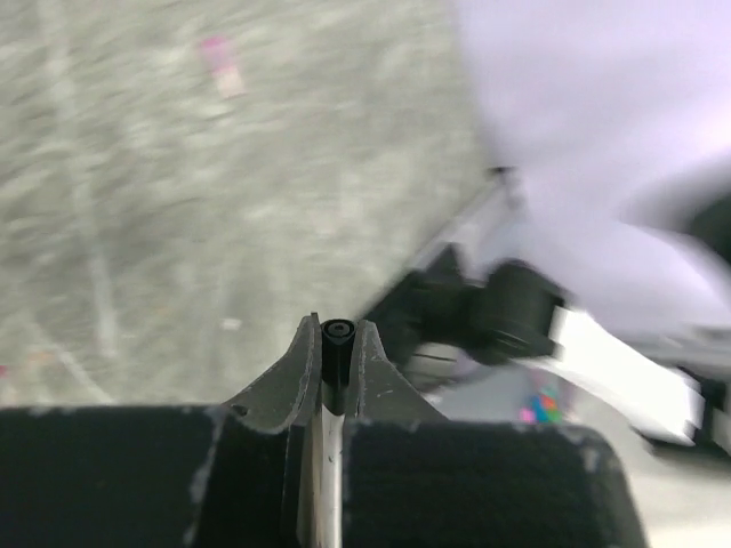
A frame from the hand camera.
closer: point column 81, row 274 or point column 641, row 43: point column 81, row 274
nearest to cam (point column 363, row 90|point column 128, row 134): point column 128, row 134
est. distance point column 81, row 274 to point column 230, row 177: 4.6 inches
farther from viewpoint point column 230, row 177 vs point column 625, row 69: point column 625, row 69
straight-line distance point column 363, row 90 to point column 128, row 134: 9.0 inches
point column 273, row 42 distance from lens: 13.6 inches
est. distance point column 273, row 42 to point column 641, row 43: 15.8 inches
